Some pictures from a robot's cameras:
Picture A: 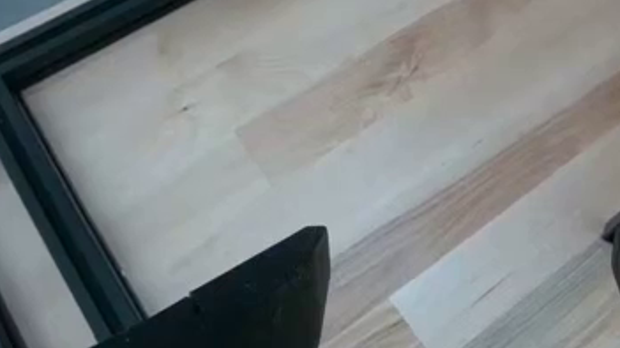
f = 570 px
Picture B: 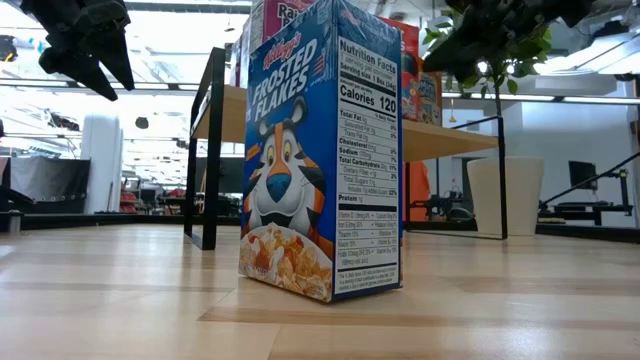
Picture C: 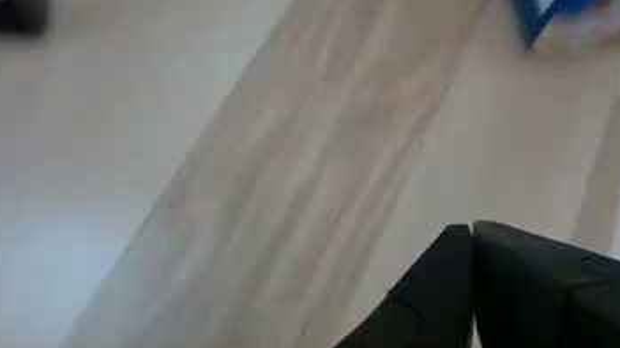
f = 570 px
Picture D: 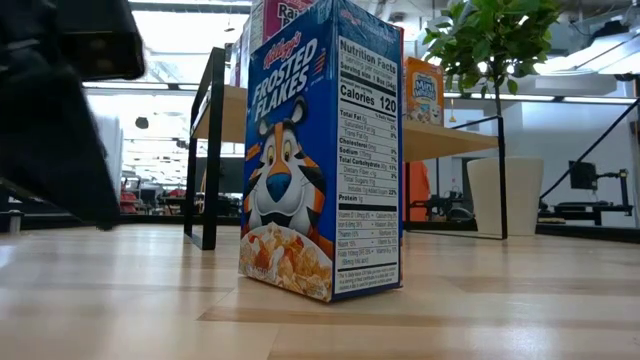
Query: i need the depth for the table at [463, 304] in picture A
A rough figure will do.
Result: 0.29 meters
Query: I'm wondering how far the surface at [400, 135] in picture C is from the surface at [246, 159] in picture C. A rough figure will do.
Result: 0.04 meters
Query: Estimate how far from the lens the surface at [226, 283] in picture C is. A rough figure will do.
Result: 0.13 meters
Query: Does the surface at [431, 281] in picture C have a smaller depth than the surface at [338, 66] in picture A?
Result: Yes
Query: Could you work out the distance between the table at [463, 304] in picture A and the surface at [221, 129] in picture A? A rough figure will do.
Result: 0.17 meters
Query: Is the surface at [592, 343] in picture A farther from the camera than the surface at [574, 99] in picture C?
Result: Yes
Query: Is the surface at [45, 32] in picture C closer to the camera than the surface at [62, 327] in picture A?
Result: Yes
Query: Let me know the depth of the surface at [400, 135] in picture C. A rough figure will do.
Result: 0.15 meters
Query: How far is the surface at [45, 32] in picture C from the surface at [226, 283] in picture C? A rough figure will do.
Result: 0.07 meters
